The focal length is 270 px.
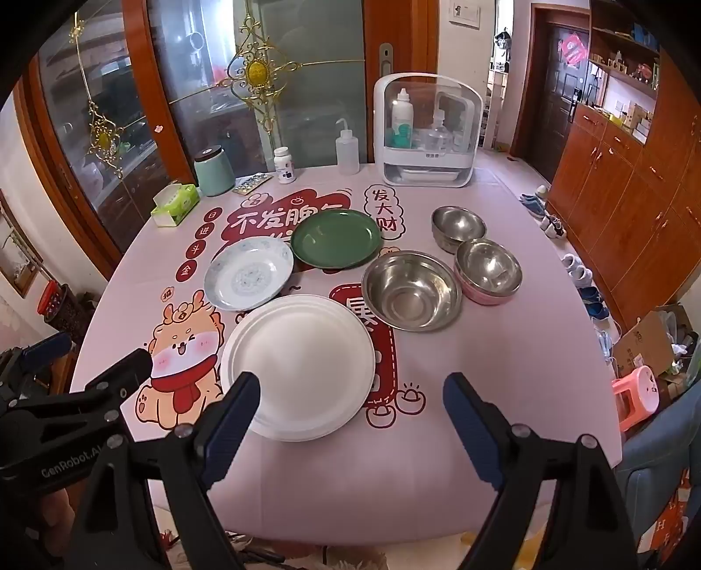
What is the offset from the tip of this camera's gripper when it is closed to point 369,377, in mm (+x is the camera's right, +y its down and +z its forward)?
(23, 65, 221)

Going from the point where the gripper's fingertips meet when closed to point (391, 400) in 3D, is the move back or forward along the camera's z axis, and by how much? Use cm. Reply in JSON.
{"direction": "forward", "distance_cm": 21.8}

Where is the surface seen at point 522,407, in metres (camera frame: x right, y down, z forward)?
(0.256, 0.158, 0.319)

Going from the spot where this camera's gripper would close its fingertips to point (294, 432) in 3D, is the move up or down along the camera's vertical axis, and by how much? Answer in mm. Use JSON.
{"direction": "down", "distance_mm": 138}

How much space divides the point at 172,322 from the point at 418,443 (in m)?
0.47

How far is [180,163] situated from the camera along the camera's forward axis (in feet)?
2.21

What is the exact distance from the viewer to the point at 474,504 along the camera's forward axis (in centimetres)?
24.8

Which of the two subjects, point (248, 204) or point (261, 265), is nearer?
point (261, 265)

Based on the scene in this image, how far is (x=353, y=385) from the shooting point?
0.36 meters

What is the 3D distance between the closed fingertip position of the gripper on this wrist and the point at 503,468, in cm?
8.4

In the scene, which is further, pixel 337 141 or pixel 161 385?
pixel 337 141

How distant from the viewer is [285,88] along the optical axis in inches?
22.05

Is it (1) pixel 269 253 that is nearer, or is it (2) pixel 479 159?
(1) pixel 269 253

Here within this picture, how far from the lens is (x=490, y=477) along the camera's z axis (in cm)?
6.3

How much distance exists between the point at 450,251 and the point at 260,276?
364 mm

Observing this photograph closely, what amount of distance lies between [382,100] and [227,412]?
623 millimetres

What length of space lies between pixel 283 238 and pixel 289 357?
0.908 ft

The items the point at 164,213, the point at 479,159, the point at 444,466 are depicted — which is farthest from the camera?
the point at 479,159

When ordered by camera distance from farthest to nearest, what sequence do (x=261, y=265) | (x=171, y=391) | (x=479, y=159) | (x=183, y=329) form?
(x=479, y=159)
(x=261, y=265)
(x=183, y=329)
(x=171, y=391)

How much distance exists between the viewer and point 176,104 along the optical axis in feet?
1.72

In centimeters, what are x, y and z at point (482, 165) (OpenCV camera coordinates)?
(135.9, -142.3, 228.4)

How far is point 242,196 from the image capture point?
673mm

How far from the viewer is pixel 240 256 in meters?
0.51

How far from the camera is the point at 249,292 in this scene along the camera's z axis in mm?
459

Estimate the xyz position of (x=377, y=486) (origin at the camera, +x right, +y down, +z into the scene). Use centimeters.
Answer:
(3.3, 23.3, 27.8)

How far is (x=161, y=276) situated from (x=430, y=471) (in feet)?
2.14

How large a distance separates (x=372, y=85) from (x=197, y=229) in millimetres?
614
